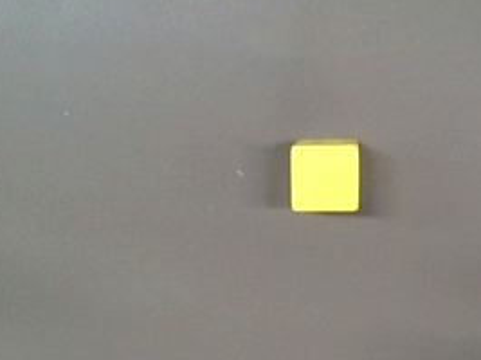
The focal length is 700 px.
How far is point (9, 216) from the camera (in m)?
0.58
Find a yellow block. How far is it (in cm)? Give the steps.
Location: (326, 164)
Edge pixels: (325, 139), (325, 211)
Span in pixels = 211 - 139 = 72 px
Actual span ≈ 5.3 cm
Distance = focal length · actual span / span in pixels = 700 · 5.3 / 72 = 51.5 cm
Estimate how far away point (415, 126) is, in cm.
55.2
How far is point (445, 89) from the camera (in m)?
0.55
